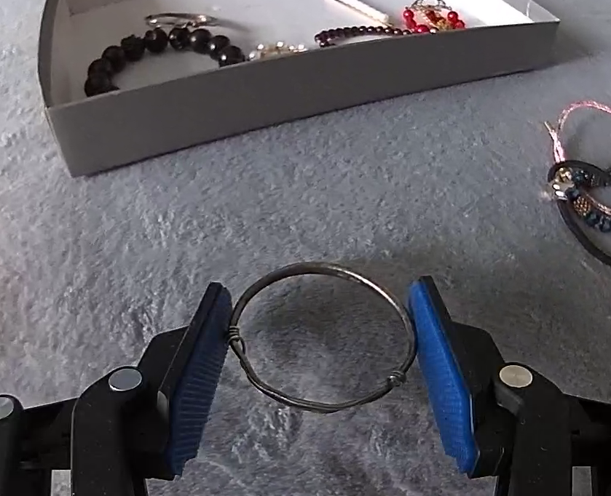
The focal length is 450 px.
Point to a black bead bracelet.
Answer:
[156,44]

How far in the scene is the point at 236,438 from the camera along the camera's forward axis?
0.113m

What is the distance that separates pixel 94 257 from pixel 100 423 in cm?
9.0

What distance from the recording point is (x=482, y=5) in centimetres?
27.7

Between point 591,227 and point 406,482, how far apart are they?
0.438ft

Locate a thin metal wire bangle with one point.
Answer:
(322,405)

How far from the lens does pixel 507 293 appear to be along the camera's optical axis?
144mm

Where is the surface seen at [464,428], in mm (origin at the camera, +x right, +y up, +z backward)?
(28, -33, -72)

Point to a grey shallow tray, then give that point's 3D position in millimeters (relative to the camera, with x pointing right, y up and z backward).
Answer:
(293, 109), at (-6, 60, -189)

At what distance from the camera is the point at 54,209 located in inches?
6.14

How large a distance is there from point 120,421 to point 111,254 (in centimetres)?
8.8

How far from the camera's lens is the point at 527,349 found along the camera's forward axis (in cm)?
13.0

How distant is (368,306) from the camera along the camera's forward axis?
14.1 cm

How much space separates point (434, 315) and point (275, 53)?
6.88 inches

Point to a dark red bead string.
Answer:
(347, 33)

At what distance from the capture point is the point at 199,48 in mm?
223

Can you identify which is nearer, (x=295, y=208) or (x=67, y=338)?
(x=67, y=338)

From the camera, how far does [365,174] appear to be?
0.579 ft

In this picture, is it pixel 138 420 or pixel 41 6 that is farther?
pixel 41 6

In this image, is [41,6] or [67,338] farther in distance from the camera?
[41,6]

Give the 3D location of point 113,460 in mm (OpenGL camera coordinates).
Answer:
(-30, -34, -60)
